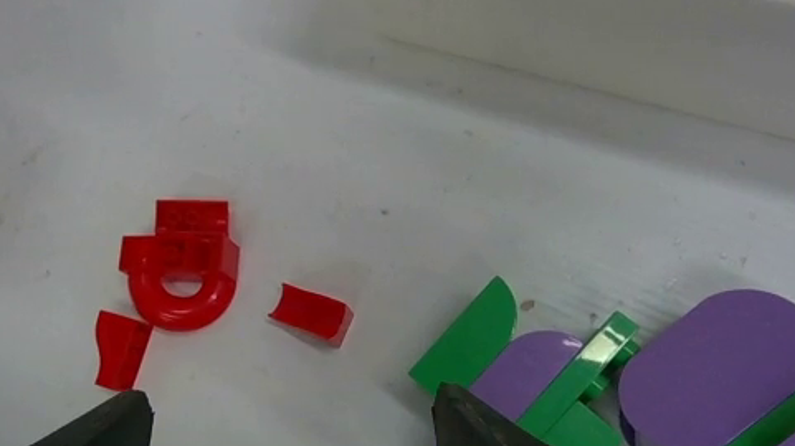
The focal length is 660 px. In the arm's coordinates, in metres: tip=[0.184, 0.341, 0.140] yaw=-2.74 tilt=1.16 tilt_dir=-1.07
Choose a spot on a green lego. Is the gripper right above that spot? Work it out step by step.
Green lego: at (478, 336)
Going straight down, the gripper lands at: (373, 443)
Gap right in the image ~ 0.043 m
Gap up in the image ~ 0.033 m
Image right, in the arm's axes = (cos(yaw), sin(yaw)) = (cos(-2.74), sin(-2.74)) = (-0.920, -0.391)
Image up, in the arm's axes = (-sin(yaw), cos(yaw)) = (0.391, -0.920)
Move = gap right * image right + gap up * image up = 0.043 * (-0.920, -0.391) + 0.033 * (0.391, -0.920) = (-0.027, -0.047) m
New position = tip + move = (0.184, 0.341) + (-0.027, -0.047) = (0.157, 0.294) m
Length of the move = sqrt((-0.027)**2 + (-0.047)**2) = 0.054 m
Lined up (within 0.02 m)? 0.054 >= 0.02, so no
